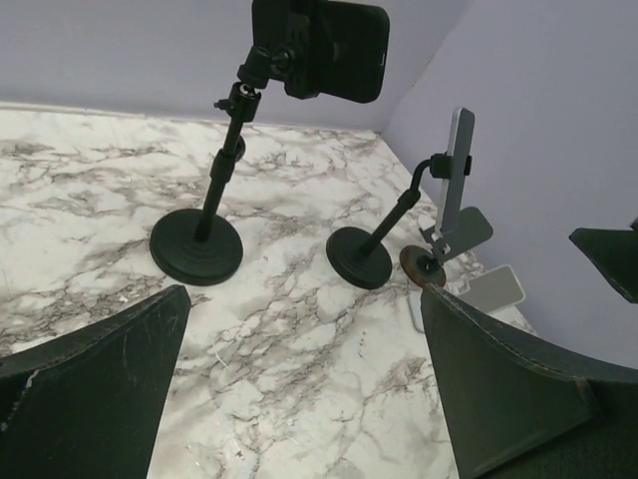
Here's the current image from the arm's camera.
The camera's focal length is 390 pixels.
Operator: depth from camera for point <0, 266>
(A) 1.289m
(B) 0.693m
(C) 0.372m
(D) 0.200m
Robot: C
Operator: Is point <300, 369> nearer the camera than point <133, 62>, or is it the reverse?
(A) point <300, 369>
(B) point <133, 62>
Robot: A
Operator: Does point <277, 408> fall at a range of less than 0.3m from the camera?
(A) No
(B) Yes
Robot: A
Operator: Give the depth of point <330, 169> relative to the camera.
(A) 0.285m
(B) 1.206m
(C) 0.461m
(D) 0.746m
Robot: D
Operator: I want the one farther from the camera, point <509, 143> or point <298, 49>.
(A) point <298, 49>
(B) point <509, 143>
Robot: B
